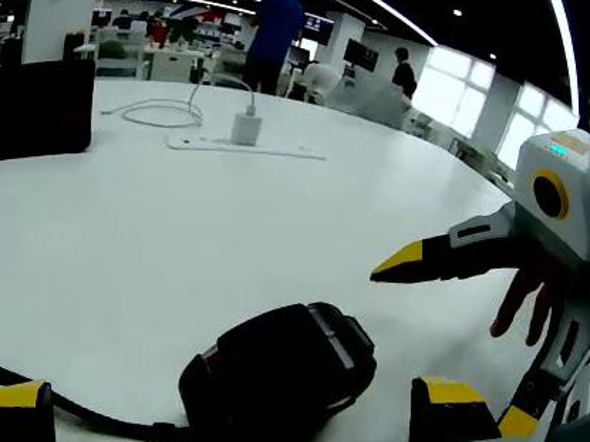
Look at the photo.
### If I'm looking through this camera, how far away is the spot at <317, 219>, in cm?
36.0 centimetres

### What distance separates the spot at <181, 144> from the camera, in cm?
42.7 centimetres

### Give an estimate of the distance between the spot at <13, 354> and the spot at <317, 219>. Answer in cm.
32.7 centimetres

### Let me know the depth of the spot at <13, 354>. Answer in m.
0.107 metres

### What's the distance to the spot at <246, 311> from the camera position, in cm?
21.0 centimetres

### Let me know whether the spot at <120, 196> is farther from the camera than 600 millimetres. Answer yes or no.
No

